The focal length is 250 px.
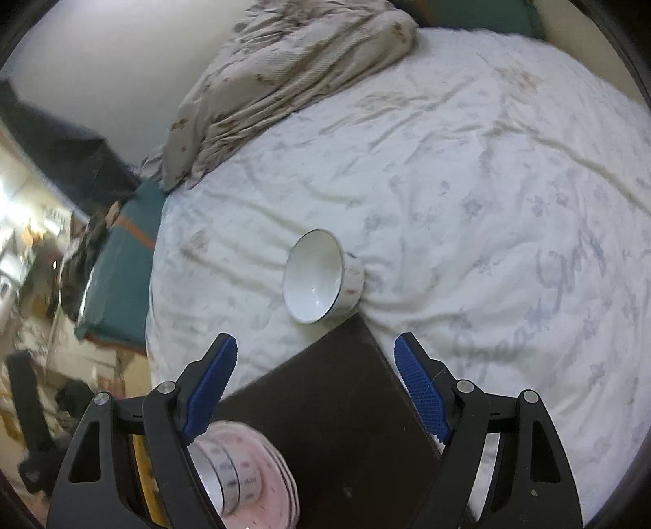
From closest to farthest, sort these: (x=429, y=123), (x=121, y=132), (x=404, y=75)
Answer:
(x=429, y=123) < (x=404, y=75) < (x=121, y=132)

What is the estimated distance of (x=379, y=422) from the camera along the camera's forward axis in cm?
22.6

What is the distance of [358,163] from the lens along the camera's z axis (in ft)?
1.293

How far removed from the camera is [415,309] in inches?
9.76

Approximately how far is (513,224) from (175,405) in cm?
32.3

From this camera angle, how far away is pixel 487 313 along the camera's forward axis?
0.191 m

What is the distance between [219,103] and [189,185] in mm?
385

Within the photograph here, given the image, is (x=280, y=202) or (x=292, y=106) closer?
(x=280, y=202)

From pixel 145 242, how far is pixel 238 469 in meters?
0.859

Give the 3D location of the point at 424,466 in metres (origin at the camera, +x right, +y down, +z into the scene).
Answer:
(0.110, 0.197, 0.176)

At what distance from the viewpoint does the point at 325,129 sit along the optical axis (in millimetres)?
509

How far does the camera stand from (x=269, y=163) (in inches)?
22.83

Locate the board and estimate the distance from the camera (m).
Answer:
(338, 427), 0.247 m

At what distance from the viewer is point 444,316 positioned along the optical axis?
0.720 ft

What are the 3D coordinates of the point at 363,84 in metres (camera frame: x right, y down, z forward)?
(0.135, -0.520, 0.546)

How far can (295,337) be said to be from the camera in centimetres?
33.7

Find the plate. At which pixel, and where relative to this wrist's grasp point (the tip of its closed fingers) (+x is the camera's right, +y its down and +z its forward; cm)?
(269, 480), offset (-5.7, 21.7, 9.1)

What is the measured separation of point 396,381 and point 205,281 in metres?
0.436

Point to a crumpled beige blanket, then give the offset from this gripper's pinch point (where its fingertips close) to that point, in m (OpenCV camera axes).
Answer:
[293, 69], offset (-0.072, -0.690, 0.490)

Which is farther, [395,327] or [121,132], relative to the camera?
[121,132]
